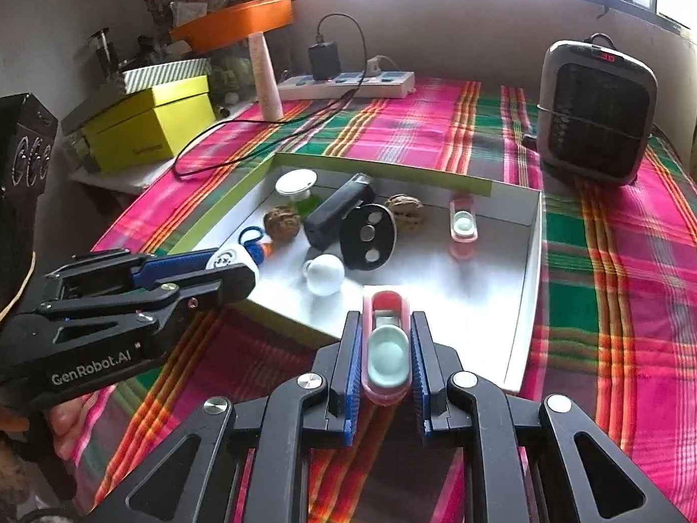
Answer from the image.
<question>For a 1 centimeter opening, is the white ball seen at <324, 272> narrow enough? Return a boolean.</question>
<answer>false</answer>
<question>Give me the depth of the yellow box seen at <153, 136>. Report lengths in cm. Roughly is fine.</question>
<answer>39</answer>
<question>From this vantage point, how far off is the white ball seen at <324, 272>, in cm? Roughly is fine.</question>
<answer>19</answer>
